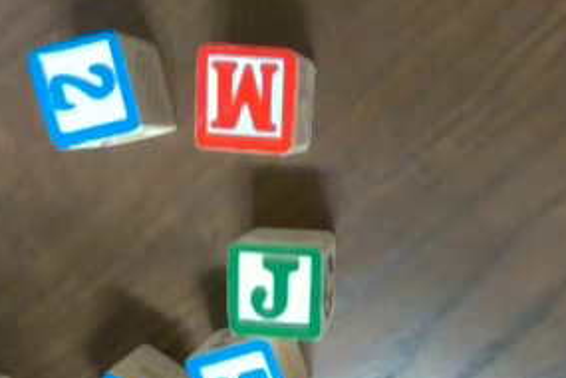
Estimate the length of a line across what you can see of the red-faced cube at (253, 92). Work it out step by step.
Actual span ≈ 3.0 cm
Edges: (250, 151), (257, 46)
Span in the image = √((257 - 250)² + (151 - 46)²) = 105 px
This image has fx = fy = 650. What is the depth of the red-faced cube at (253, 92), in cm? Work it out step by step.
Distance = focal length · actual span / span in the image = 650 · 3.0 / 105 = 18.6 cm
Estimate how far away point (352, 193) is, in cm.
22.4
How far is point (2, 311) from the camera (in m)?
0.248
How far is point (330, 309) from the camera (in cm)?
22.9
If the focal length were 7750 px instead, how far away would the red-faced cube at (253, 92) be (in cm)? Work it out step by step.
Distance = focal length · actual span / span in the image = 7750 · 3.0 / 105 = 221.4 cm
